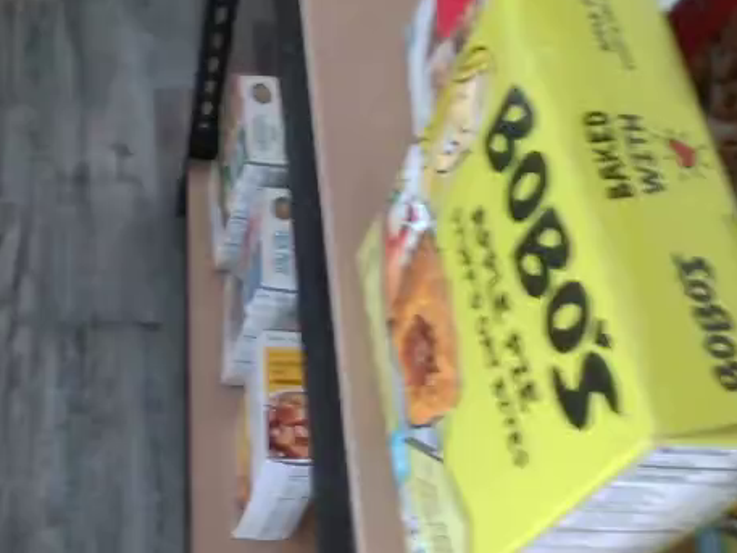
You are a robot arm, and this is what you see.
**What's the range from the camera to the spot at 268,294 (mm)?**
932 millimetres

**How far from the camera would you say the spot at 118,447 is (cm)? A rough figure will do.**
110 centimetres

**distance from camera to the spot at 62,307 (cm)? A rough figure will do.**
119 centimetres

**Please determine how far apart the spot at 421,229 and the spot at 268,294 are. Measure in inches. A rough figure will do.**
24 inches

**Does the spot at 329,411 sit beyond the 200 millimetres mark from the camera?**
yes

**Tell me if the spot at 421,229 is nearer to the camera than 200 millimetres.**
no

